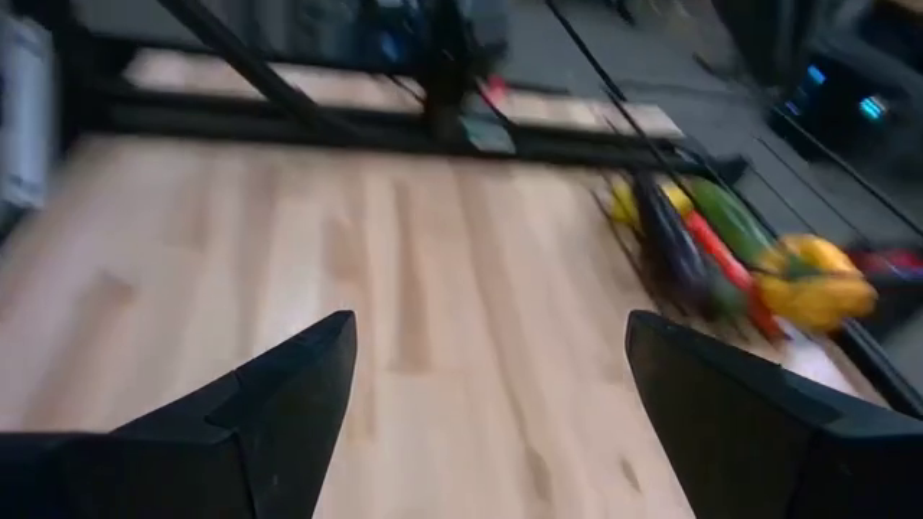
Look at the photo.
[request] How far is it, along the gripper's heading, from the fingertips to the eggplant at pixel <668, 244> in millimetres? Return JSON.
[reply] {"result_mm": 346}
[request] What's the forward offset of the yellow pepper at pixel <815, 300> from the fingertips along the tool axis in millimetres? Return JSON.
[reply] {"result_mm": 267}
[request] In which lateral direction, left or right, does the yellow pepper at pixel <815, 300> sit relative to the gripper? Return JSON.
[reply] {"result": "right"}
[request] How far is the eggplant at pixel <668, 244> displaced sideways from the gripper fingers in millimetres? Return JSON. Positive means right.
[reply] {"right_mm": 200}
